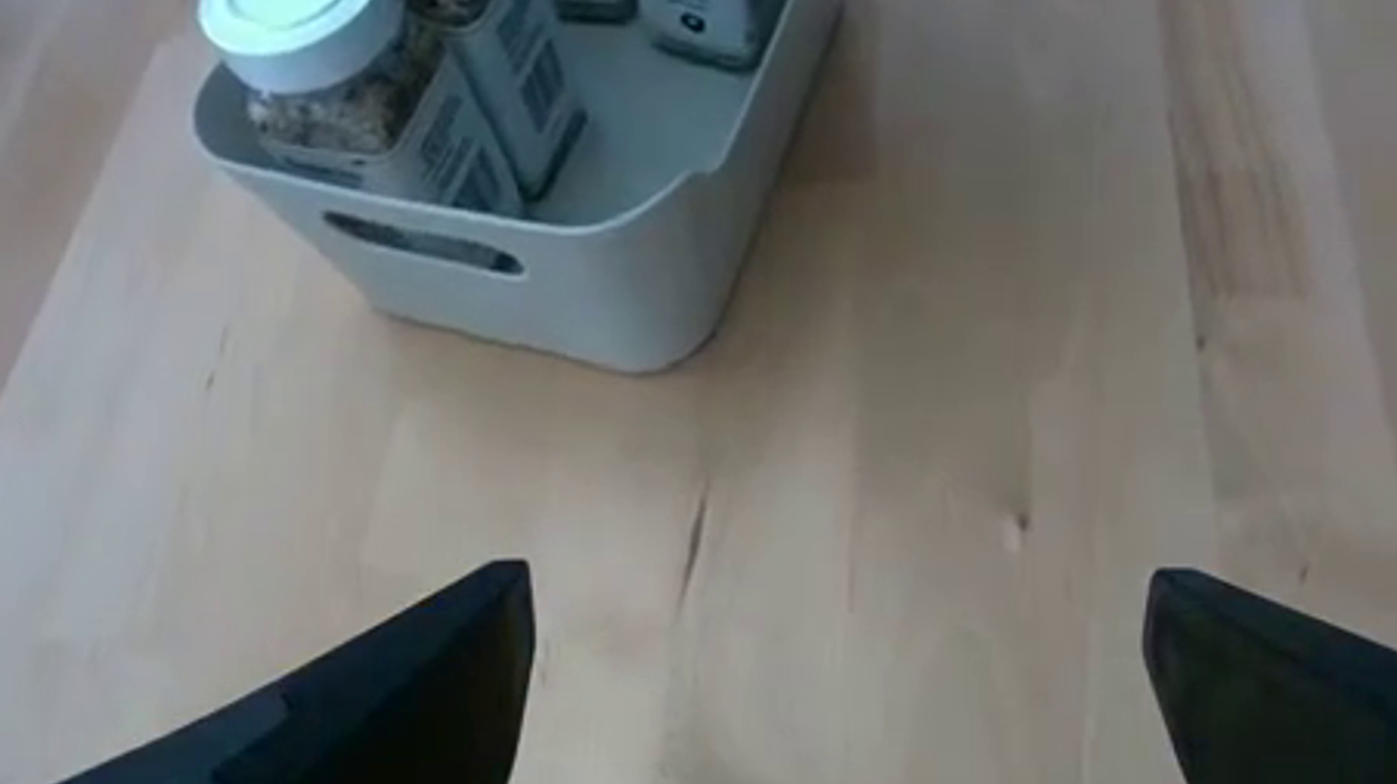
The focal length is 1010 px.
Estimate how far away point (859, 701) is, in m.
0.257
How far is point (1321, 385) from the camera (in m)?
0.276
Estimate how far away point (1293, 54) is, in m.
0.324
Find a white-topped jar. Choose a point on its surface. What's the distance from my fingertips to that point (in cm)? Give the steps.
Where the fingertips would meet: at (817, 613), depth ≈ 11.0 cm
White-topped jar: at (367, 119), depth ≈ 24.3 cm
Ahead = object depth - fingertip depth = 24.3 - 11.0 = 13.3 cm
Right of the fingertips ≈ -9.7 cm
Down from the fingertips ≈ -9.6 cm
Distance = √(ahead² + right² + down²) = √(13.3² + (-9.7)² + (-9.6)²) = 19.1 cm
